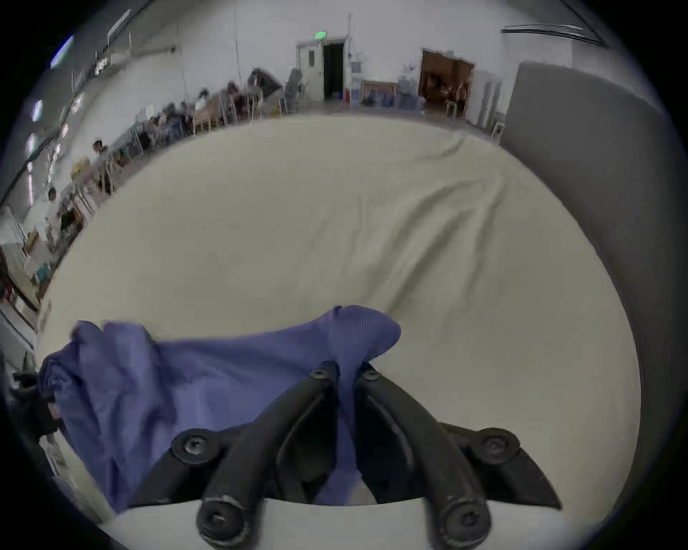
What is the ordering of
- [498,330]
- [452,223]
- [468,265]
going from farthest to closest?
[452,223] → [468,265] → [498,330]

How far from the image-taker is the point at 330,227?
0.832ft

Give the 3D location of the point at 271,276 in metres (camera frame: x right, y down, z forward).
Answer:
(-0.077, 0.002, 0.209)

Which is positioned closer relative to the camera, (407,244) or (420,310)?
(420,310)

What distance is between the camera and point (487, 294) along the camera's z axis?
0.191 meters

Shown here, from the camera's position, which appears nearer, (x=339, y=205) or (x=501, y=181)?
(x=339, y=205)

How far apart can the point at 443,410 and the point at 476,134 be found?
17.751 ft

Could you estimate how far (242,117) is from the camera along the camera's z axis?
375.5 cm

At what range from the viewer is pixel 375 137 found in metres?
0.506

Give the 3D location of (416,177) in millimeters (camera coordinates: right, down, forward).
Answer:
(138, -186, 343)

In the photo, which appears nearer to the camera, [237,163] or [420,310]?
[420,310]

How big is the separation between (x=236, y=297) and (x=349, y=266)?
0.125 metres

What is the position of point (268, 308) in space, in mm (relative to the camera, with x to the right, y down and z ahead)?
(-73, 32, 187)

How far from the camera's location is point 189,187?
0.371 meters

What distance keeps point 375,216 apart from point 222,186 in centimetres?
32.4

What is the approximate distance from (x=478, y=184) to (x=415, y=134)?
1.202 feet

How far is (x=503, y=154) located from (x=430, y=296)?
84.5 centimetres

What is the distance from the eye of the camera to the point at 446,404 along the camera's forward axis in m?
0.131

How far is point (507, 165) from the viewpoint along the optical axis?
48.0 cm

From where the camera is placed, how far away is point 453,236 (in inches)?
9.59

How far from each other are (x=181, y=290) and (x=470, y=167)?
0.638m

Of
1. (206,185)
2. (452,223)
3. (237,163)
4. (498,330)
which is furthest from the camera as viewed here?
(237,163)

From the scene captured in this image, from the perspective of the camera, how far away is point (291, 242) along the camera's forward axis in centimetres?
23.8
